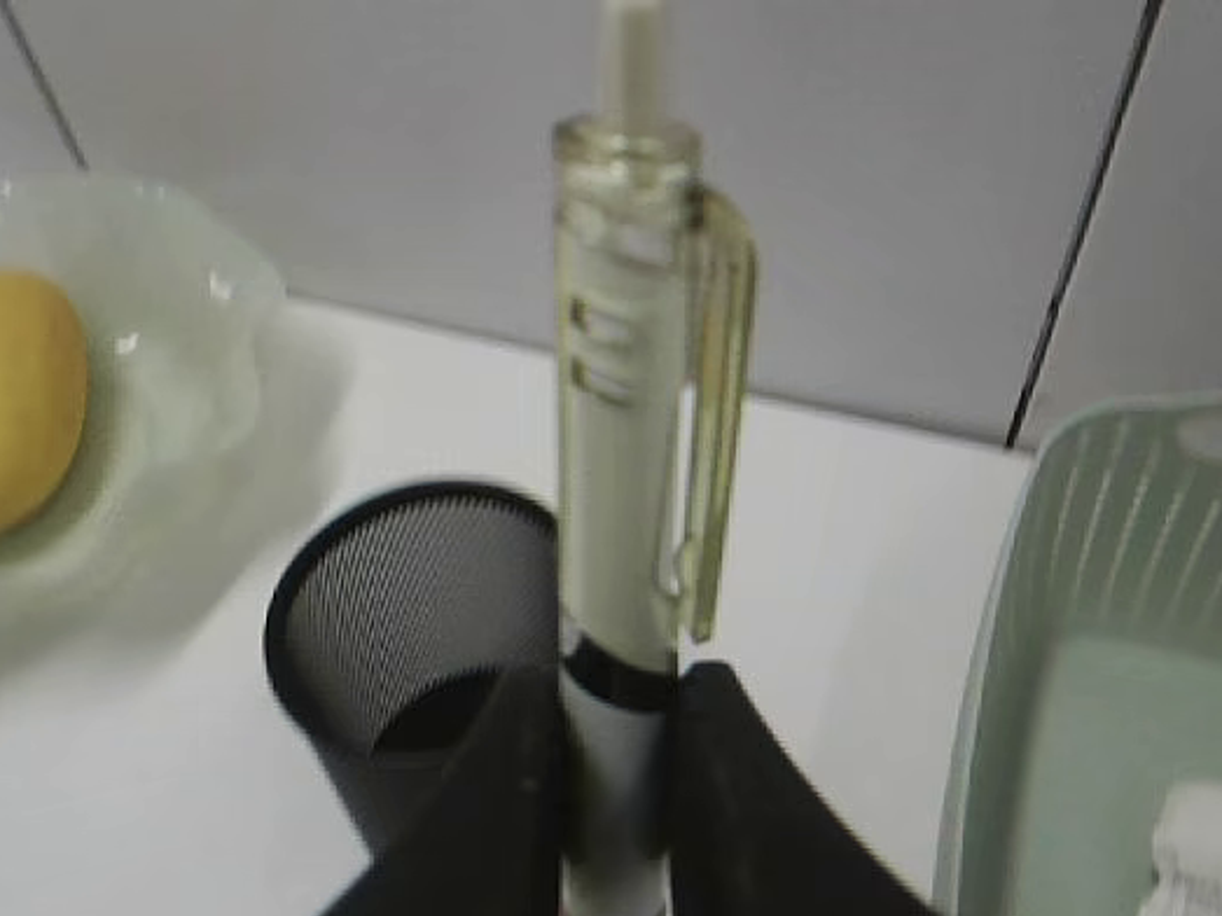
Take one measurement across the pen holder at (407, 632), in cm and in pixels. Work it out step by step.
True size ≈ 8.7 cm
Edges: (309, 734), (525, 497)
Size in pixels = √((525 - 309)² + (734 - 497)²) = 321 px
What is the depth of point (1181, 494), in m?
0.349
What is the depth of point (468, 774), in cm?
9.5
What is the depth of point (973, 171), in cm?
36.4
